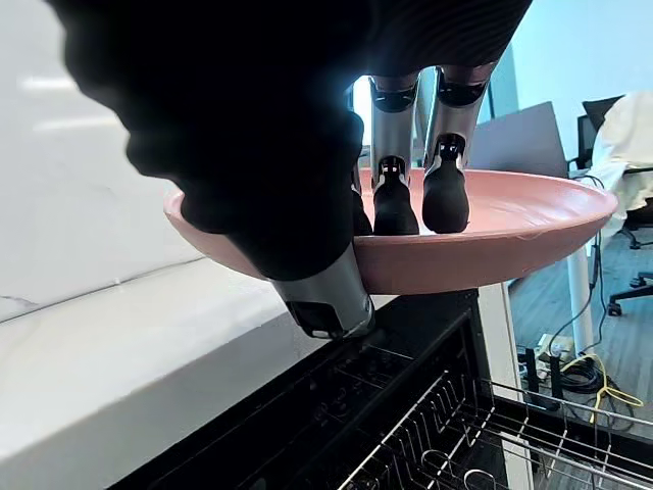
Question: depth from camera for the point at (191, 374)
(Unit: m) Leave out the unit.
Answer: 0.166

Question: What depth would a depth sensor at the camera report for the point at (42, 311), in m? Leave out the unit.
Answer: 0.422

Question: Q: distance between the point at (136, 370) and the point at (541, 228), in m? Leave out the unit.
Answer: 0.197

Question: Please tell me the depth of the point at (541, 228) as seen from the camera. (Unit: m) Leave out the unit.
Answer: 0.084

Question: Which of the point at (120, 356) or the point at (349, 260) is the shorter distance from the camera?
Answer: point at (349, 260)

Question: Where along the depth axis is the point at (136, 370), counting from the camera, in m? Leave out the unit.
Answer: 0.171

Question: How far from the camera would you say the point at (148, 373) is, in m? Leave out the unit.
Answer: 0.164

